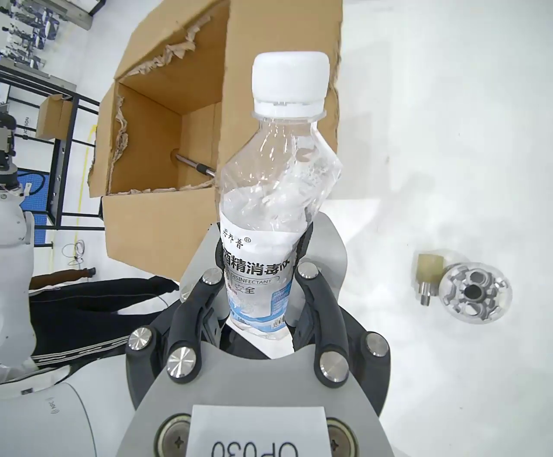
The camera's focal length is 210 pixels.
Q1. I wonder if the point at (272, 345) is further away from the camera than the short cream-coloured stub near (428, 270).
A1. Yes

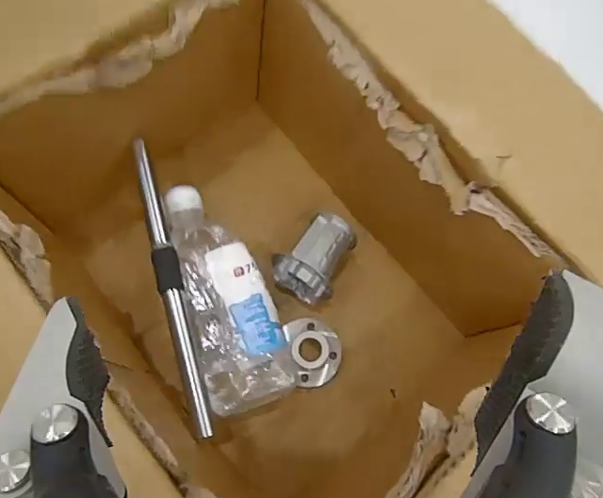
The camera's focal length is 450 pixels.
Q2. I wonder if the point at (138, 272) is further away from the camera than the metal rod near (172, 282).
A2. Yes

